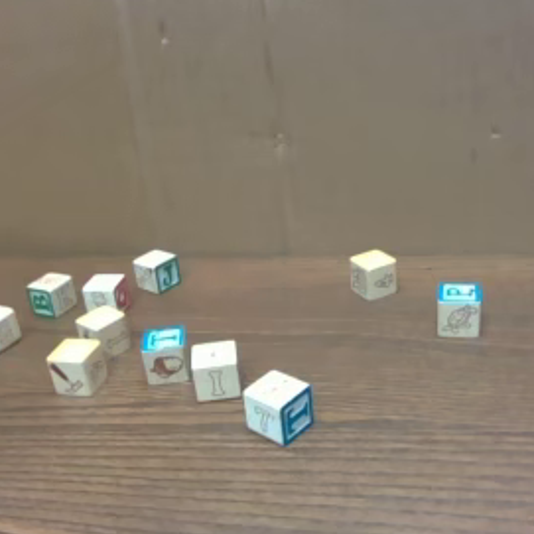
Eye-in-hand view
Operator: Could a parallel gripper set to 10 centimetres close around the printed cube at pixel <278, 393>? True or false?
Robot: true
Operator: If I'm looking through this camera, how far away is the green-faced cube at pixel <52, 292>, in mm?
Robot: 575
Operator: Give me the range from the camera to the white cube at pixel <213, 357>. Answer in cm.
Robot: 43.7
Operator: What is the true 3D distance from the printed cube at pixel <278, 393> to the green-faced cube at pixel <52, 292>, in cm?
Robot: 27.2
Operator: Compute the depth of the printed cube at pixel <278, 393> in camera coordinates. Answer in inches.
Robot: 15.4
